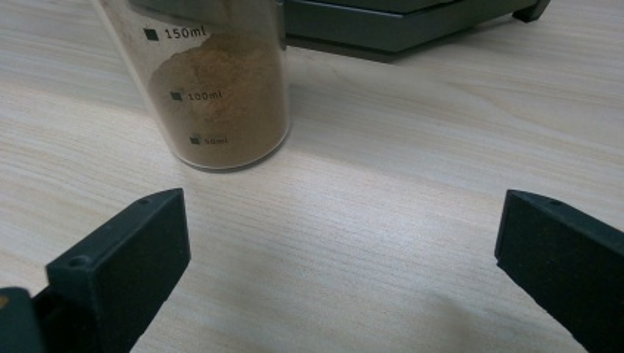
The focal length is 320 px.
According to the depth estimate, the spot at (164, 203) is 77 millimeters from the camera.
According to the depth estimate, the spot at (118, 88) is 227 millimeters from the camera.
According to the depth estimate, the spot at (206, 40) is 125 millimeters from the camera.
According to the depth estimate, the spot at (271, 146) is 181 millimeters from the camera.
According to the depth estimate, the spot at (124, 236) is 63 millimeters from the camera.
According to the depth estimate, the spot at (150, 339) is 127 millimeters from the camera.
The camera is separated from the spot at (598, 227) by 71 millimeters.
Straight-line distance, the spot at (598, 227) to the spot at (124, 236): 101 millimeters.
